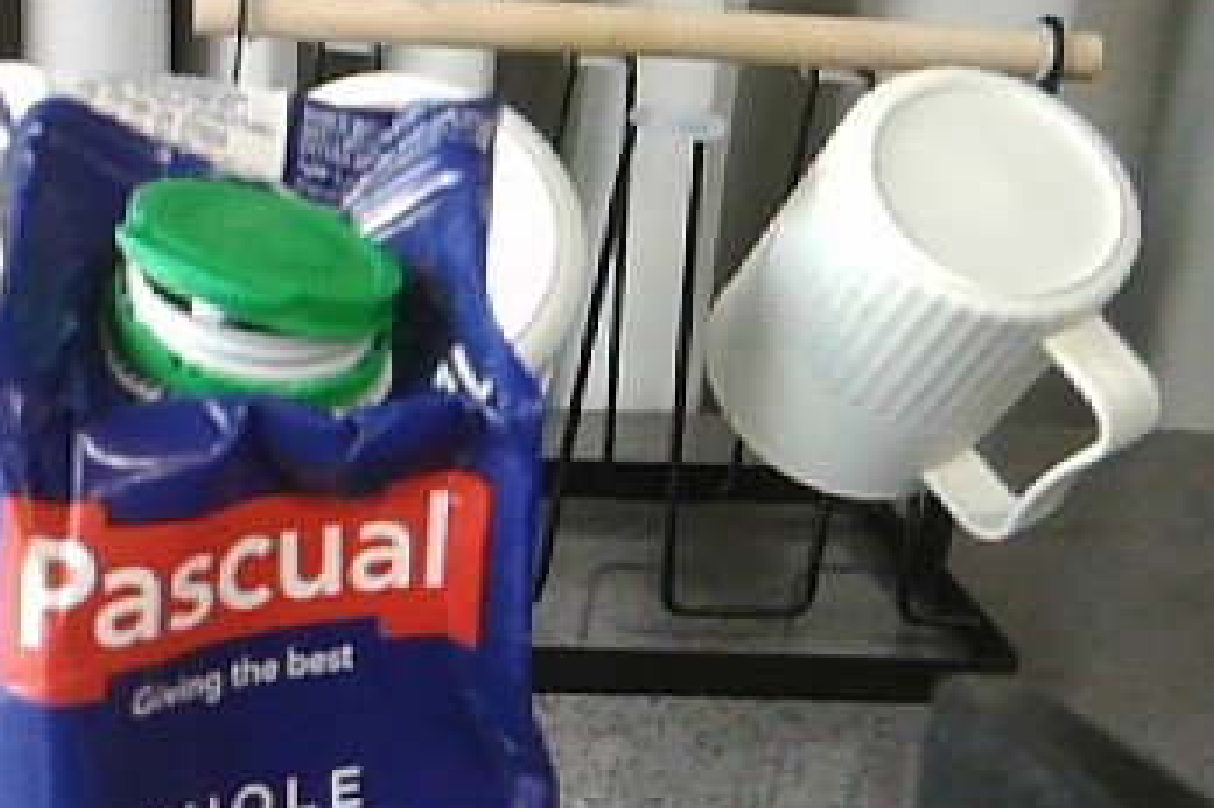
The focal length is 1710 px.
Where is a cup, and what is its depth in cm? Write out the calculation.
Pixel: (956, 236)
Edge pixels: (841, 495), (1094, 134)
Apparent span = √((1094 − 841)² + (495 − 134)²) = 441 px
Real span ≈ 11.3 cm
Distance = focal length × real span / apparent span = 1710 × 11.3 / 441 = 43.8 cm
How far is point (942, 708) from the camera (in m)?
0.100
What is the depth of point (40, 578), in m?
0.163
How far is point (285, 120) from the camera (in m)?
0.219
